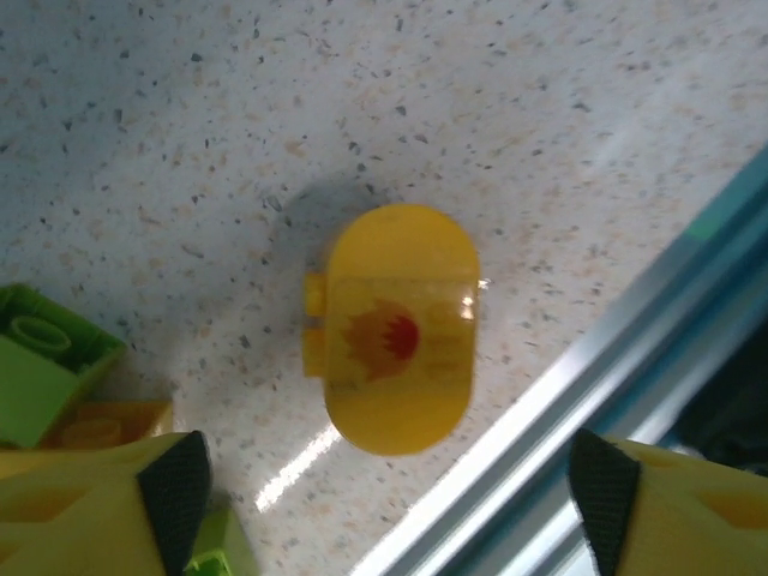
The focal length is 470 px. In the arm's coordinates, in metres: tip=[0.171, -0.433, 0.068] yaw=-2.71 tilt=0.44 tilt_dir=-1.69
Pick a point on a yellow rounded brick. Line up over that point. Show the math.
Yellow rounded brick: pixel (389, 330)
Going straight down, the gripper lands at: (369, 418)
Gap right in the image ≈ 0.005 m
Gap up in the image ≈ 0.022 m
Image right, in the arm's axes = (cos(yaw), sin(yaw)) = (cos(-2.71), sin(-2.71)) = (-0.908, -0.418)
Image up, in the arm's axes = (-sin(yaw), cos(yaw)) = (0.418, -0.908)
Move = gap right × image right + gap up × image up = 0.005 × (-0.908, -0.418) + 0.022 × (0.418, -0.908) = (0.005, -0.022) m
Goal = tip + move = (0.171, -0.433) + (0.005, -0.022) = (0.176, -0.455) m
Distance to move = √(0.005² + (-0.022)²) = 0.023 m
Already lined up (within 0.02 m)? 0.023 ≥ 0.02, so no
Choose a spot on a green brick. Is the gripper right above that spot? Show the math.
Green brick: pixel (41, 371)
Going straight down, the gripper lands at: (369, 418)
Gap right in the image ≈ -0.071 m
Gap up in the image ≈ 0.016 m
Image right, in the arm's axes = (cos(yaw), sin(yaw)) = (cos(-2.71), sin(-2.71)) = (-0.908, -0.418)
Image up, in the arm's axes = (-sin(yaw), cos(yaw)) = (0.418, -0.908)
Move = gap right × image right + gap up × image up = -0.071 × (-0.908, -0.418) + 0.016 × (0.418, -0.908) = (0.071, 0.015) m
Goal = tip + move = (0.171, -0.433) + (0.071, 0.015) = (0.242, -0.418) m
Distance to move = √(0.071² + 0.015²) = 0.073 m
Lined up (within 0.02 m)? 0.073 ≥ 0.02, so no
